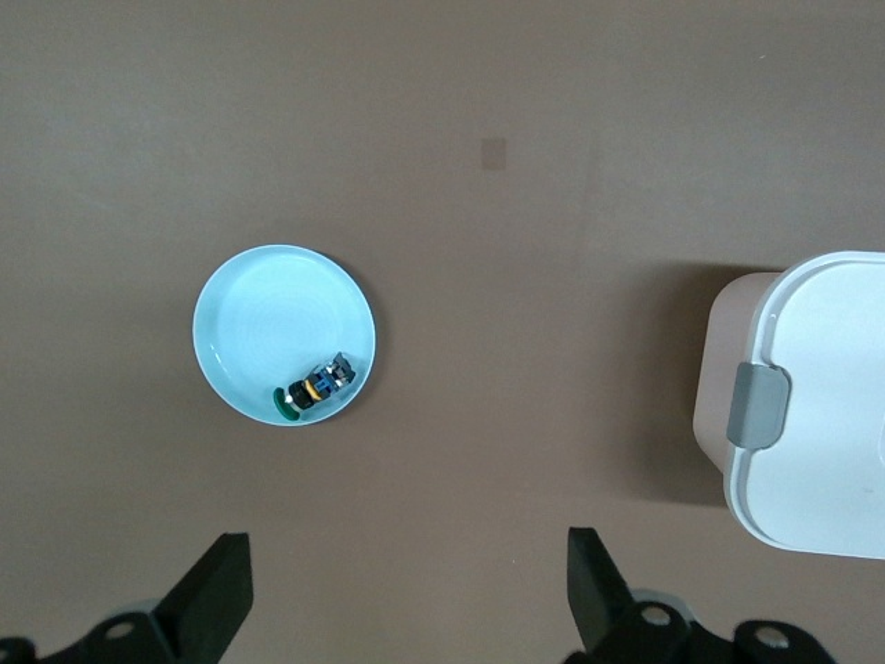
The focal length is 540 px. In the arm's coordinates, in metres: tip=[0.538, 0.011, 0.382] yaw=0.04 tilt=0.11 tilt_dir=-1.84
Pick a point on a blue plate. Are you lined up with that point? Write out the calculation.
Blue plate: pixel (263, 317)
Going straight down, the gripper lands at: (449, 326)
Gap right in the image ≈ -0.190 m
Gap up in the image ≈ 0.014 m
Image right, in the arm's axes = (cos(yaw), sin(yaw)) = (cos(0.04), sin(0.04)) = (0.999, 0.040)
Image up, in the arm's axes = (-sin(yaw), cos(yaw)) = (-0.040, 0.999)
Move = gap right * image right + gap up * image up = -0.190 * (0.999, 0.040) + 0.014 * (-0.040, 0.999) = (-0.190, 0.006) m
Goal = tip + move = (0.538, 0.011) + (-0.190, 0.006) = (0.348, 0.017) m
Distance to move = sqrt((-0.190)^2 + 0.006^2) = 0.190 m
Lined up (within 0.02 m)? 0.190 >= 0.02, so no
